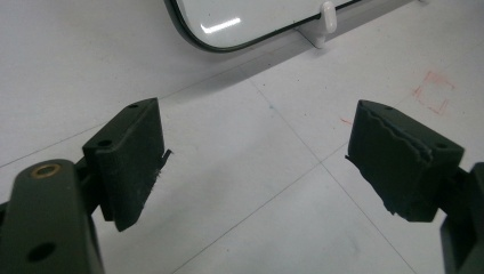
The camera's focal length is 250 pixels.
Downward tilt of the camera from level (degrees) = 60°
